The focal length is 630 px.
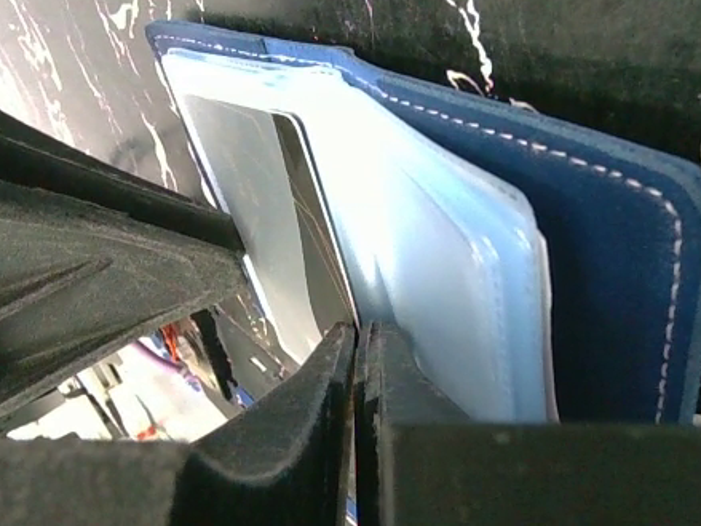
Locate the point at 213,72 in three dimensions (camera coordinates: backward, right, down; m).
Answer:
(-0.144, -0.031, -0.043)

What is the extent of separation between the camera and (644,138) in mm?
80

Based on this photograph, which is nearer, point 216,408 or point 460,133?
point 460,133

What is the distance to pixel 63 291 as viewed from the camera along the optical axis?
0.162 meters

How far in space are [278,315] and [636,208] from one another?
0.451 ft

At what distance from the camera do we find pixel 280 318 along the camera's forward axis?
7.75 inches

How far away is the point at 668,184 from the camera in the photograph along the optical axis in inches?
2.72

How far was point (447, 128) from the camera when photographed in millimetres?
92

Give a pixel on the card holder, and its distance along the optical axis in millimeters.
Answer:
[601,239], 79 millimeters

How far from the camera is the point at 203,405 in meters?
0.446

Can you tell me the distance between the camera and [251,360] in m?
0.297

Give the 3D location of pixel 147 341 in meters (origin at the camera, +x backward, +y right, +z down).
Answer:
(-0.484, -0.152, 0.059)

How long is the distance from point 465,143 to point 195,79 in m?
0.086

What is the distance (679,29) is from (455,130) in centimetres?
3.2

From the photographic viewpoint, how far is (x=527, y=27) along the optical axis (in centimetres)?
8.6

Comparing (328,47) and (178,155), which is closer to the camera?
(328,47)

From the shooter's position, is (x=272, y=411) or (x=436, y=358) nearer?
(x=272, y=411)

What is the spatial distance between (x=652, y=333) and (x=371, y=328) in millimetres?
69
